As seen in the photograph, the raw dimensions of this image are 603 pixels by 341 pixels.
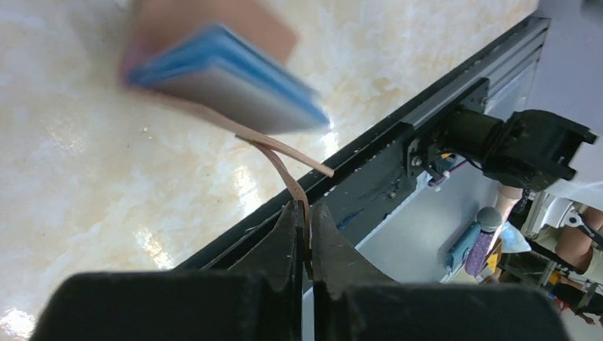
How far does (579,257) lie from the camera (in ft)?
4.004

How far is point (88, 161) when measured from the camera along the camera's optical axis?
0.192m

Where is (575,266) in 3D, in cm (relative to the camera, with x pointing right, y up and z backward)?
(102.9, -36.2, -124.2)

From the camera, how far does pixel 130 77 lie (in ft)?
0.618

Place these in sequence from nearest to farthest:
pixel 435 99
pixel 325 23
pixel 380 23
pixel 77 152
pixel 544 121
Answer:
pixel 77 152 → pixel 325 23 → pixel 380 23 → pixel 544 121 → pixel 435 99

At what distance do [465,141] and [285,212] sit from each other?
0.378m

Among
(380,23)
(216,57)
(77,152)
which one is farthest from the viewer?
(380,23)

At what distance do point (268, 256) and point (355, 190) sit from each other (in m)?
0.309

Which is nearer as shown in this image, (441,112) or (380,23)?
(380,23)

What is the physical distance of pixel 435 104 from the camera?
0.429 meters

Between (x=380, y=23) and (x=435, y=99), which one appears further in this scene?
(x=435, y=99)

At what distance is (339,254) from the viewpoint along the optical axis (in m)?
0.088

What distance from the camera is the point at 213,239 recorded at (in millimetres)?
279

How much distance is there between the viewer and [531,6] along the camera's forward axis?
0.508 meters

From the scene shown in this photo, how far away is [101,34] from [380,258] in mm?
451

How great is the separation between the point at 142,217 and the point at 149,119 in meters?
0.068

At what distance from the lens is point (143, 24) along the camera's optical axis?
0.182m

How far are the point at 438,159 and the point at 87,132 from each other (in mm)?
424

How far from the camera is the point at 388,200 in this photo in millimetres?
443

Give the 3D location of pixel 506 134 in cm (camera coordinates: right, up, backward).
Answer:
(23.8, 4.1, -38.7)

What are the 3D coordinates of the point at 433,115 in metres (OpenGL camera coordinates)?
(0.169, 0.071, -0.430)

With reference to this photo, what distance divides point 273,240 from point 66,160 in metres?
0.149
